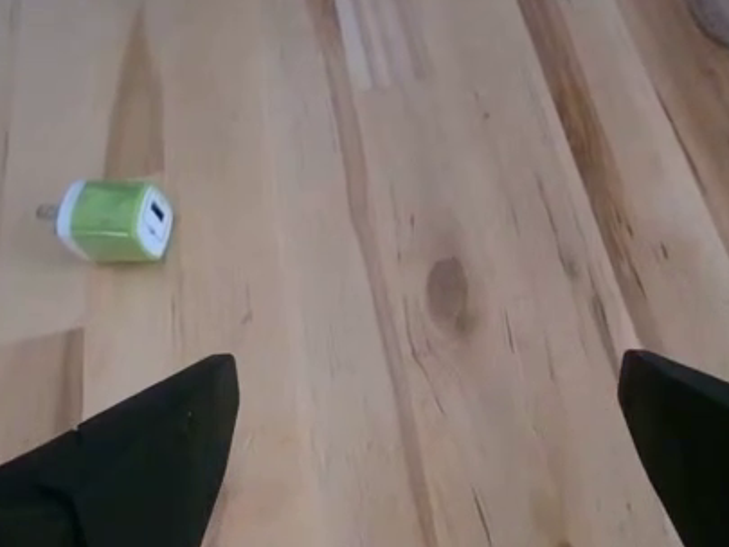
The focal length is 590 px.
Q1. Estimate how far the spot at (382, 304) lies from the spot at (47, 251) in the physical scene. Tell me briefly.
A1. ~15.9 cm

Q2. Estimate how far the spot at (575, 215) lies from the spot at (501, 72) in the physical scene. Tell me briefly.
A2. ~7.9 cm

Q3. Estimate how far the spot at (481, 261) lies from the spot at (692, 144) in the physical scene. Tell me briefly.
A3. ~10.3 cm

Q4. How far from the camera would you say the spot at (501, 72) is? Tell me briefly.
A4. The camera is 26.8 cm from the spot at (501, 72).

